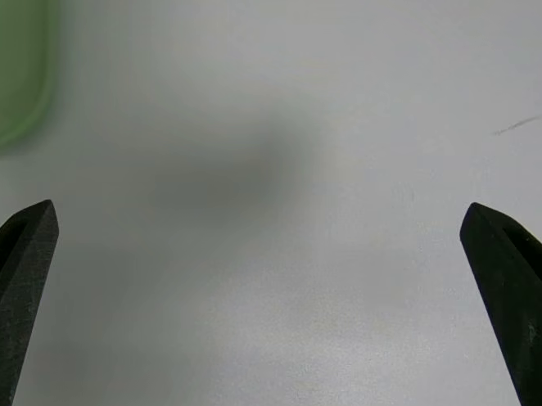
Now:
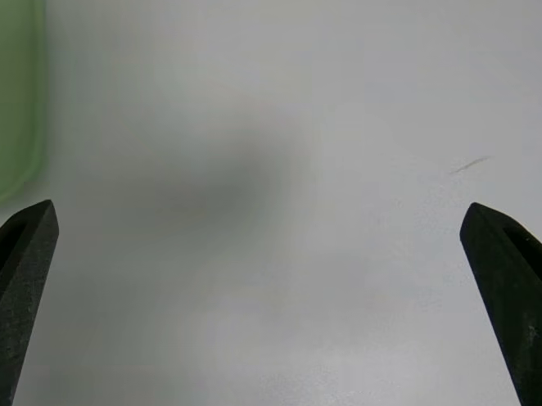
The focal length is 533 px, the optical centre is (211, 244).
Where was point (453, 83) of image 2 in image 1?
[505, 33]
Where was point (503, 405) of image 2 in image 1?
hidden
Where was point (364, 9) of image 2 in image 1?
out of view
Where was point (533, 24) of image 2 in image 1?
out of view
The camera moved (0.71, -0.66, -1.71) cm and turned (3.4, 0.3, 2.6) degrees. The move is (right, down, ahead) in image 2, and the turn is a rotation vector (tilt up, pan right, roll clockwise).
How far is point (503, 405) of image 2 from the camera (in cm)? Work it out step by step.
Match in image 1: hidden, so can't triangulate
Depth ≈ 25.1 cm
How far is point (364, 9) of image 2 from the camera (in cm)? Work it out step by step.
Match in image 1: out of view, so can't triangulate
Depth ≈ 24.5 cm
